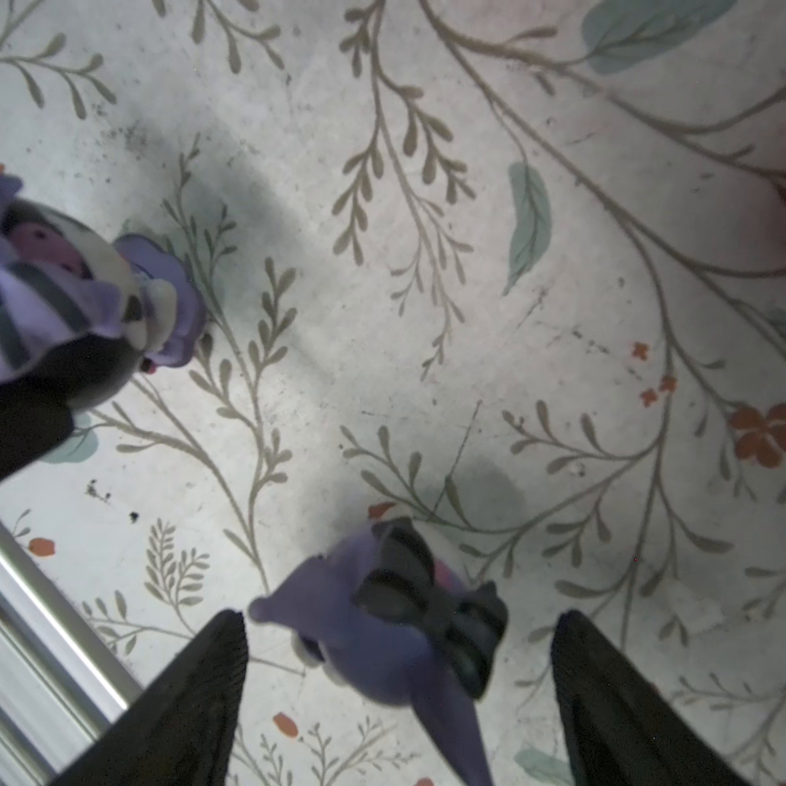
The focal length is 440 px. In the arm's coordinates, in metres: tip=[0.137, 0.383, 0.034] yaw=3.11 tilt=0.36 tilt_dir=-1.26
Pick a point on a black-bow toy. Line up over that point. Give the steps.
Black-bow toy: at (392, 660)
Where the gripper would land: (395, 634)
Offset right in the picture ≈ 0.001 m
Offset up in the picture ≈ 0.004 m
Picture right, in the arm's axes = (cos(yaw), sin(yaw)) = (cos(3.11), sin(3.11)) = (-1.000, 0.032)
Picture up, in the arm's axes = (-sin(yaw), cos(yaw)) = (-0.032, -1.000)
Move = offset right · picture right + offset up · picture up = 0.001 · (-1.000, 0.032) + 0.004 · (-0.032, -1.000) = (-0.001, -0.004) m
Goal = tip + move = (0.137, 0.383) + (-0.001, -0.004) = (0.136, 0.379) m
Distance to move = √((-0.001)² + (-0.004)²) = 0.004 m
Already lined up (within 0.02 m)? 0.004 < 0.02, so yes
